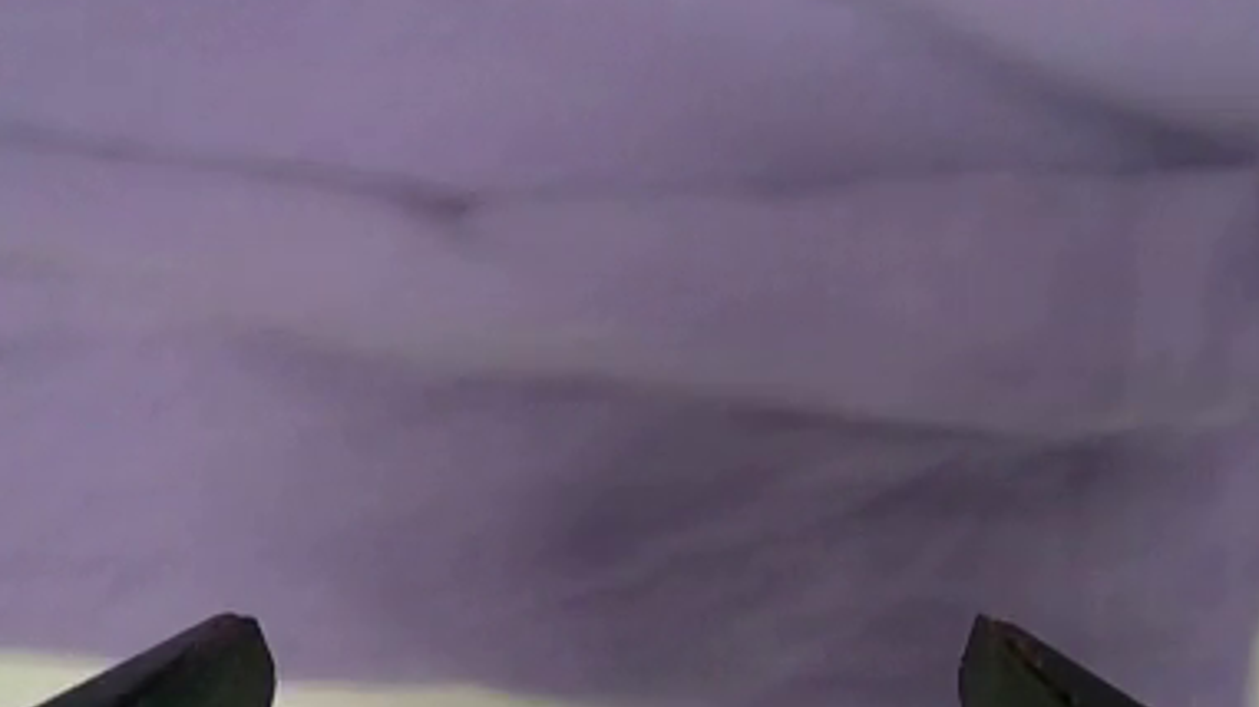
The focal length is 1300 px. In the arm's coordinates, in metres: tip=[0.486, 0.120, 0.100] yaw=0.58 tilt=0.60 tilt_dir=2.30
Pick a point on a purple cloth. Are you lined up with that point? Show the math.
Purple cloth: pixel (655, 199)
Going straight down, the gripper lands at: (683, 458)
Error right in the image ~ -0.006 m
Error up in the image ~ 0.044 m
Image right, in the arm's axes = (cos(yaw), sin(yaw)) = (cos(0.58), sin(0.58)) = (0.836, 0.548)
Image up, in the arm's axes = (-sin(yaw), cos(yaw)) = (-0.548, 0.836)
Move = error right * image right + error up * image up = -0.006 * (0.836, 0.548) + 0.044 * (-0.548, 0.836) = (-0.029, 0.033) m
Target = tip + move = (0.486, 0.120) + (-0.029, 0.033) = (0.457, 0.153) m
Distance to move = sqrt((-0.029)**2 + 0.033**2) = 0.044 m
Lined up (within 0.02 m)? 0.044 >= 0.02, so no
